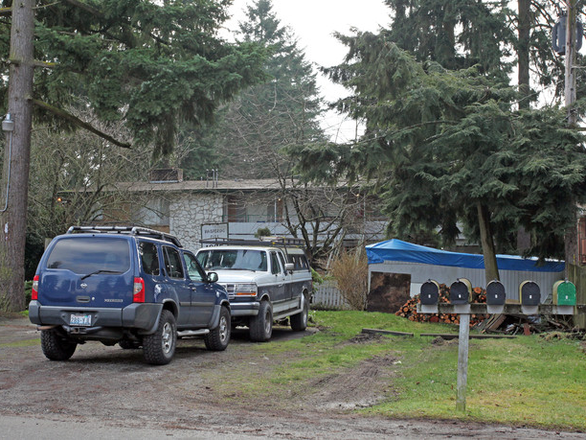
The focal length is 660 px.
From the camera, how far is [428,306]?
7.20m

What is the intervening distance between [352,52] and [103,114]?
23.9 feet

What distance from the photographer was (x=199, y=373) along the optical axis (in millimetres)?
9750

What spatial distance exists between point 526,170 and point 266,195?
1965cm

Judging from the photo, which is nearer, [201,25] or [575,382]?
[575,382]

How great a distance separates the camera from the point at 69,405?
23.4 feet

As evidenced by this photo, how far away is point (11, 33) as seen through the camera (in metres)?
18.4

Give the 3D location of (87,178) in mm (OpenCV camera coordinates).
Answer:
(-8727, -1749, 27984)

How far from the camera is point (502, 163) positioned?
17156 millimetres

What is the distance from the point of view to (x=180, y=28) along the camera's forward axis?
18.7m

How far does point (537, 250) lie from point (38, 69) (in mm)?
15746

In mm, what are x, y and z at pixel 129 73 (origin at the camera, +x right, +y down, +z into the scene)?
(-4493, -4032, 18125)

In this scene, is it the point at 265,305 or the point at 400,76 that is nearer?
the point at 265,305

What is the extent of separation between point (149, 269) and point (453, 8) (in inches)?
867

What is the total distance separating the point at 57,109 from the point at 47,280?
34.8 feet

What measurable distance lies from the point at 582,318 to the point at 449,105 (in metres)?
6.73

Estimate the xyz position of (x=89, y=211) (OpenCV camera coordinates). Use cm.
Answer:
(-859, -36, 2781)

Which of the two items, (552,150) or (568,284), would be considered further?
(552,150)

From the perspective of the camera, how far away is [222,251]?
51.1 feet

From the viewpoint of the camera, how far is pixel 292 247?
18187 millimetres

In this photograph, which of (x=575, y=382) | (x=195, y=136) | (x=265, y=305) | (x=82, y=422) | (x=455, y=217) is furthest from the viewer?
(x=195, y=136)

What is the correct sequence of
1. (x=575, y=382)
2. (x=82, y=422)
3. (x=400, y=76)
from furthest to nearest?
(x=400, y=76) > (x=575, y=382) > (x=82, y=422)

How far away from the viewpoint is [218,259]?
15.5 metres
